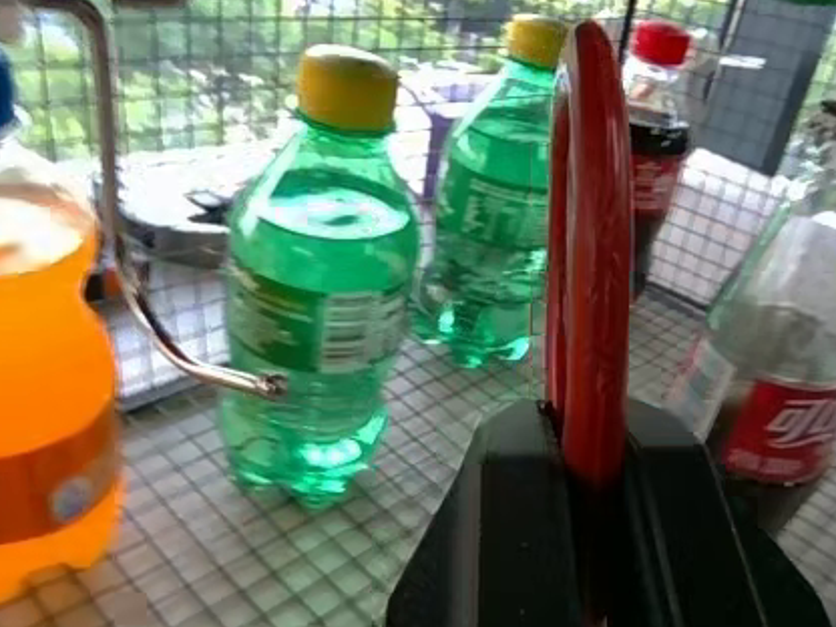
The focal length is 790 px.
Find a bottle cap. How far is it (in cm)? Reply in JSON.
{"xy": [346, 85], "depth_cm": 22.3}
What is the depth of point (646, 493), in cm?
7.0
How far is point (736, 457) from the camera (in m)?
0.241
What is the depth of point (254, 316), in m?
0.258
